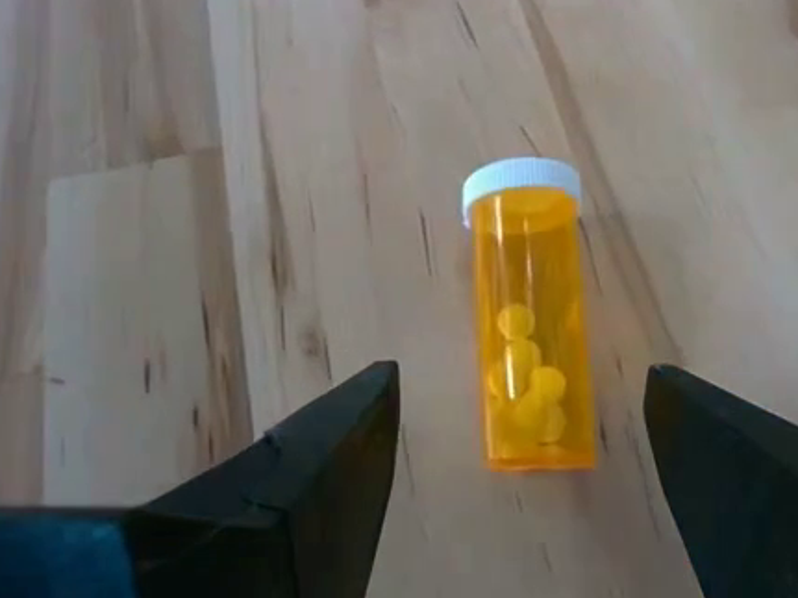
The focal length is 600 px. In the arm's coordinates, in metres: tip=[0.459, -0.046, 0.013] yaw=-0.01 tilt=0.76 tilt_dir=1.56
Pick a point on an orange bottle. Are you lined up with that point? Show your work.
Orange bottle: pixel (523, 191)
Spot straight below the gripper: (529, 409)
Gap right in the image ≈ 0.000 m
Gap up in the image ≈ 0.044 m
Image right, in the arm's axes = (cos(yaw), sin(yaw)) = (cos(-0.01), sin(-0.01)) = (1.000, -0.010)
Image up, in the arm's axes = (-sin(yaw), cos(yaw)) = (0.010, 1.000)
Move = gap right × image right + gap up × image up = 0.000 × (1.000, -0.010) + 0.044 × (0.010, 1.000) = (0.000, 0.044) m
New position = tip + move = (0.459, -0.046) + (0.000, 0.044) = (0.459, -0.002) m
Distance to move = √(0.000² + 0.044²) = 0.044 m
Lined up (within 0.02 m)? 0.044 ≥ 0.02, so no
